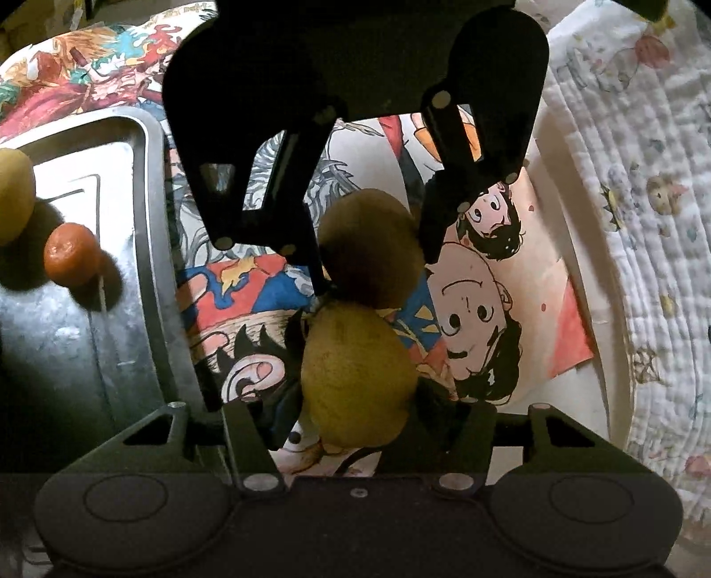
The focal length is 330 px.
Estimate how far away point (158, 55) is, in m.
0.159
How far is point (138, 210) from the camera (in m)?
0.148
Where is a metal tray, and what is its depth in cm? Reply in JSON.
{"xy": [151, 267], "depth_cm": 14.0}
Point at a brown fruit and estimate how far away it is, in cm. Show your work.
Location: (371, 249)
Opposite edges: (357, 190), (383, 309)
Span in pixels = sqrt((383 - 357)^2 + (309 - 190)^2) = 122 px
Real span ≈ 6.2 cm
Depth = focal length * real span / span in pixels = 330 * 6.2 / 122 = 16.8 cm
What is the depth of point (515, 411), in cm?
22.6
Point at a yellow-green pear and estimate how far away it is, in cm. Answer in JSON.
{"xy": [360, 374], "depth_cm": 11.8}
